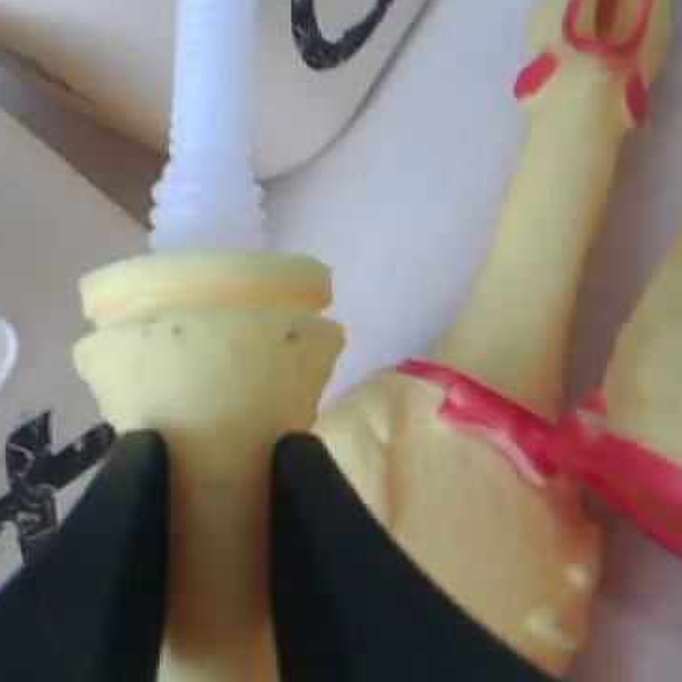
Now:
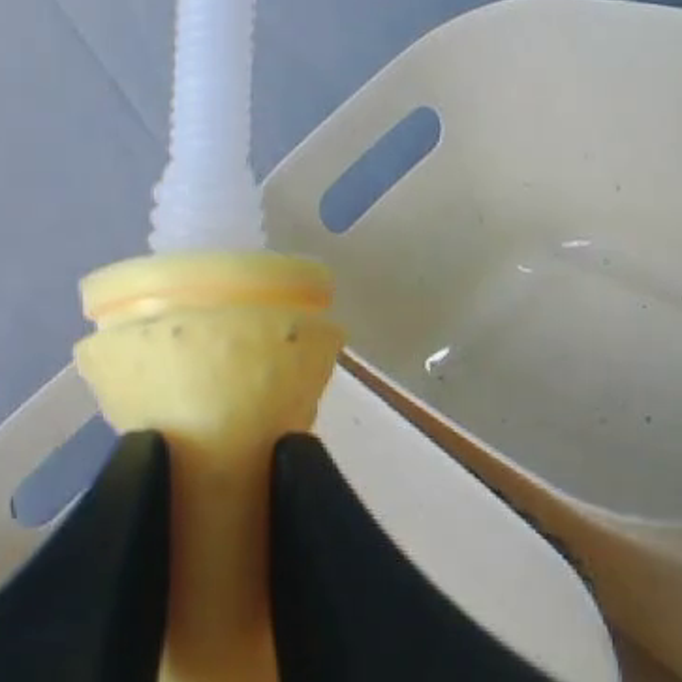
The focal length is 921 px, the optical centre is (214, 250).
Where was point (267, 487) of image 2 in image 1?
on the gripper
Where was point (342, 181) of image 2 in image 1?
out of view
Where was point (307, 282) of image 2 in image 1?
moved
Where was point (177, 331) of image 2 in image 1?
moved
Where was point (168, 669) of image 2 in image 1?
moved
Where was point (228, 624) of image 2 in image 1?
moved
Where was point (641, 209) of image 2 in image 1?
out of view
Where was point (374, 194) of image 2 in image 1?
out of view
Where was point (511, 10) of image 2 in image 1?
out of view
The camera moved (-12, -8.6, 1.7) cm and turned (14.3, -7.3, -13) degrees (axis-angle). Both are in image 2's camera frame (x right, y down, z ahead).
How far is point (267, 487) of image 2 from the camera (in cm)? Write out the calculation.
In image 1: it moves with the camera, so can't triangulate
Depth ≈ 11.0 cm
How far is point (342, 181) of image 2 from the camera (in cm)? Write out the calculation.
In image 1: out of view, so can't triangulate
Depth ≈ 45.1 cm
